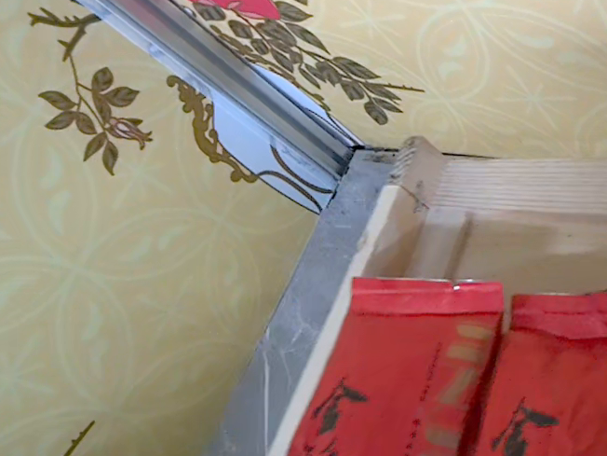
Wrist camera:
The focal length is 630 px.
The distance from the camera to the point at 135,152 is 642 mm.
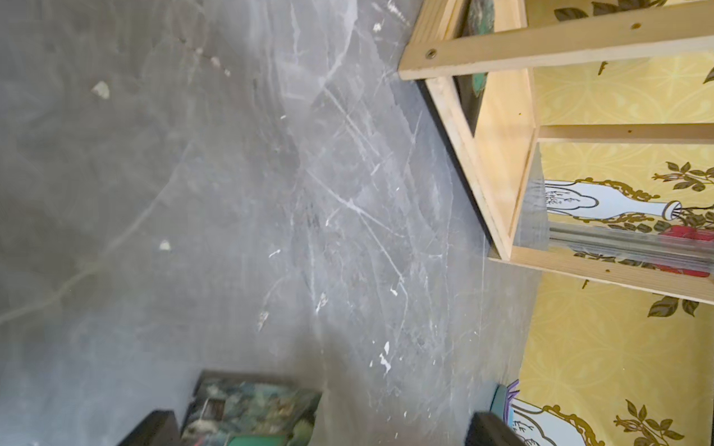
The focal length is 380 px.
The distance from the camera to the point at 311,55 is 175 mm.
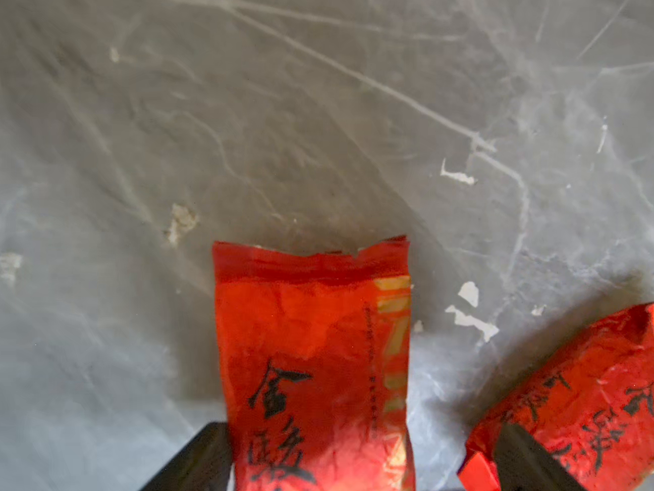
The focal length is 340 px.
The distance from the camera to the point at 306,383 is 89 mm.
